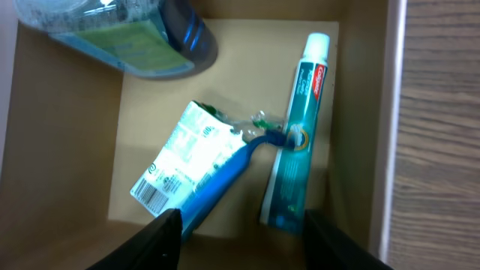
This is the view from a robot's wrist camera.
If the toothpaste tube at (283, 199) rolls and bumps the bottle at (147, 36), does the bottle at (147, 36) get pushed right or left as the camera sees it? Answer: left
With pixel rows counted downward from the top edge, which has the larger row number, the toothpaste tube at (283, 199) or the bottle at (147, 36)? Answer: the toothpaste tube
If I want to set a napkin beside the bottle at (147, 36) on the side away from the toothpaste tube at (283, 199), which side of the bottle at (147, 36) is that in the image, left or right? Answer: left
If paint floods the photo upward from the bottom, does the bottle at (147, 36) stay clear of it longer than the toothpaste tube at (283, 199)? Answer: yes
